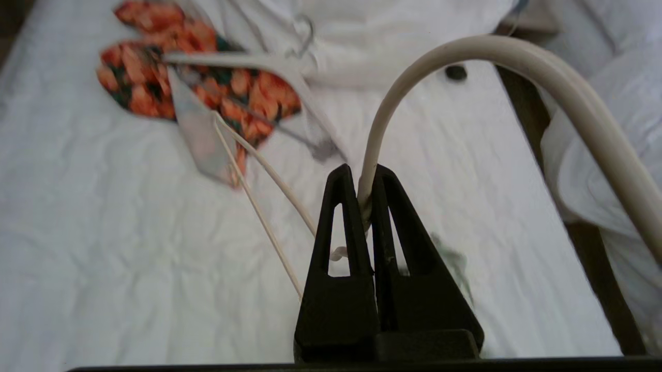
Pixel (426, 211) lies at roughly 70.3cm from the camera.
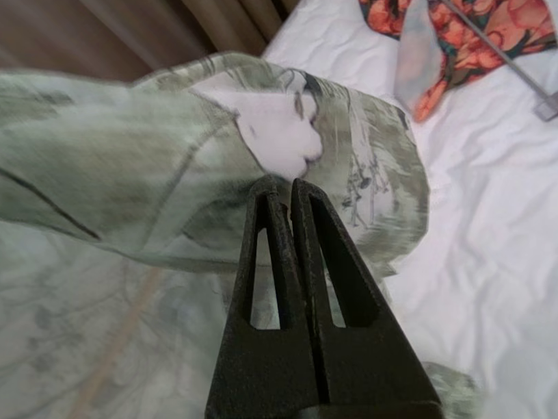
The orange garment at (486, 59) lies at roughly 75.8cm from the camera.
